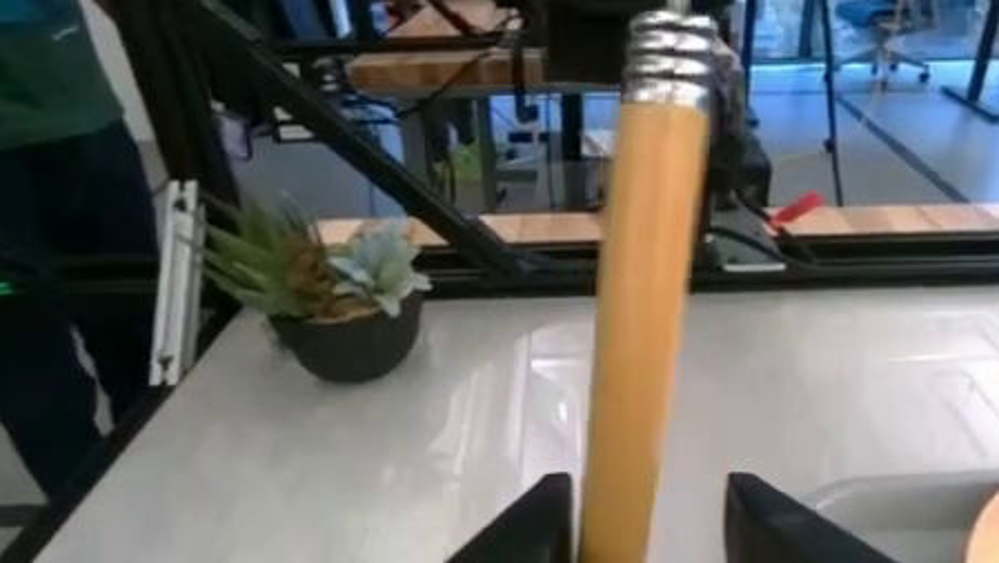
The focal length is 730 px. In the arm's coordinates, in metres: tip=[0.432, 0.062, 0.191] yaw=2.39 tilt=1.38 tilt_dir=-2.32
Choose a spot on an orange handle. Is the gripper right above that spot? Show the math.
Orange handle: pixel (637, 374)
Where the gripper would land: (670, 512)
Gap right in the picture: about -0.005 m
Gap up in the picture: about -0.013 m (measured in the arm's xy plane; from this camera angle, the point appears above the landing spot)
Picture right, in the arm's axes = (cos(yaw), sin(yaw)) = (cos(2.39), sin(2.39)) = (-0.731, 0.683)
Picture up, in the arm's axes = (-sin(yaw), cos(yaw)) = (-0.683, -0.731)
Move = gap right * picture right + gap up * picture up = -0.005 * (-0.731, 0.683) + (-0.013) * (-0.683, -0.731) = (0.013, 0.006) m
New position = tip + move = (0.432, 0.062) + (0.013, 0.006) = (0.445, 0.068) m
Distance to move = sqrt(0.013^2 + 0.006^2) = 0.014 m
Lined up (within 0.02 m)? 0.014 < 0.02, so yes
